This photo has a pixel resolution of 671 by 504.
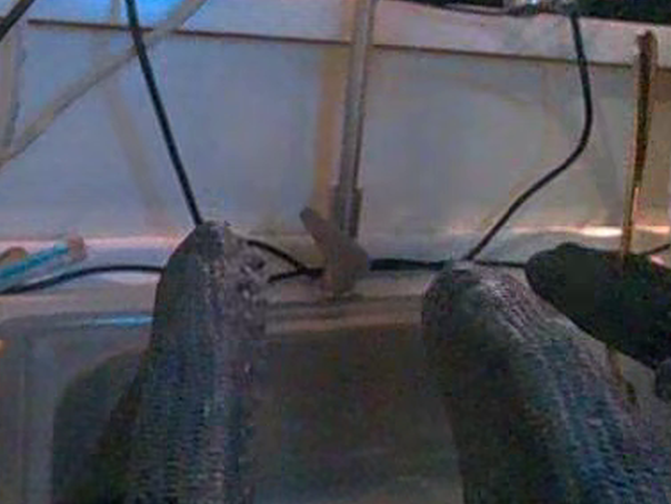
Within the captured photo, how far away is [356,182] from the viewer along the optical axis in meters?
0.553

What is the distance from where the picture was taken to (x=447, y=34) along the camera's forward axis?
579 millimetres

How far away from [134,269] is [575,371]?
1.642 feet

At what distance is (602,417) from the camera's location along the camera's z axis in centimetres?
6.9

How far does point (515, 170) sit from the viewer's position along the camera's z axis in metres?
0.660

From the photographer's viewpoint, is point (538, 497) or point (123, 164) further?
point (123, 164)

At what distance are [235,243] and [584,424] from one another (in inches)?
2.00

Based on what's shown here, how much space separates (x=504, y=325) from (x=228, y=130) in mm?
468

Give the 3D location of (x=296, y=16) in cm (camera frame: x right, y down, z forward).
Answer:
(-2.9, -17.3, 52.7)

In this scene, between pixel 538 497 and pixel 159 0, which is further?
pixel 159 0

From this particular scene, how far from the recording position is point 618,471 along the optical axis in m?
0.064

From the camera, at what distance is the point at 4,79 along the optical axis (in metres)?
0.456

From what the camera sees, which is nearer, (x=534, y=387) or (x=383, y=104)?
(x=534, y=387)

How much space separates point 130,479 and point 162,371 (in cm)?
1.3

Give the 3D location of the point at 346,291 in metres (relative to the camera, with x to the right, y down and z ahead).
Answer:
(0.008, 0.031, 0.569)

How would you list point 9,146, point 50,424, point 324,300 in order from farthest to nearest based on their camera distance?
1. point 324,300
2. point 9,146
3. point 50,424

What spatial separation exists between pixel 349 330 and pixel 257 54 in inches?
8.42

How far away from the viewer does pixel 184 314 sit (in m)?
0.081

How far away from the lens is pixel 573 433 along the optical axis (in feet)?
0.221

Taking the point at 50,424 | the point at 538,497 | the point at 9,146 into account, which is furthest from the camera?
the point at 9,146

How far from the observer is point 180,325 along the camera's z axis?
0.079 meters

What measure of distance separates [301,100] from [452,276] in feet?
1.524

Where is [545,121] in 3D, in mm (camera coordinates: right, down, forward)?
(188, -117, 657)
